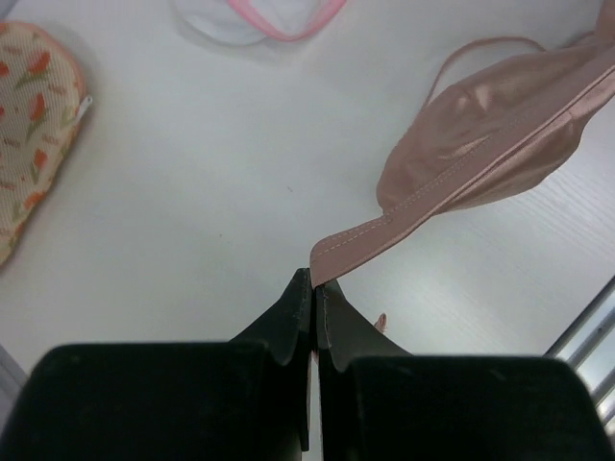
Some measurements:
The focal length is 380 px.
### Between point (424,302) and point (160,127), which is further from where the shot was taken?
point (160,127)

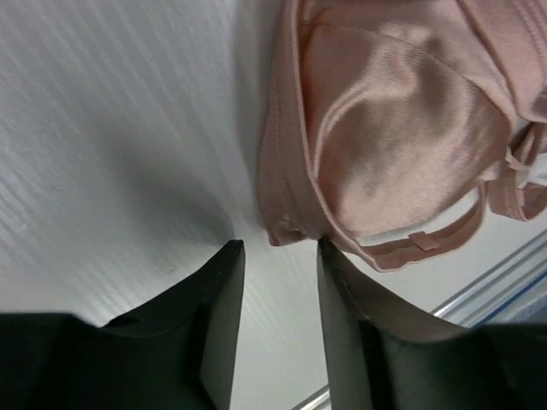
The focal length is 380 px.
### Between point (401,108) and point (479,182), which is further from where the shot was taken?
point (479,182)

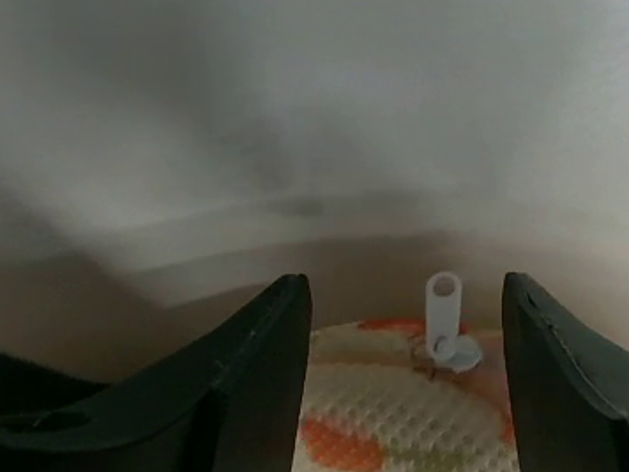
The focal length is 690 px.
### Between point (22,380) and point (39,0), which is further from where the shot was taken?
point (22,380)

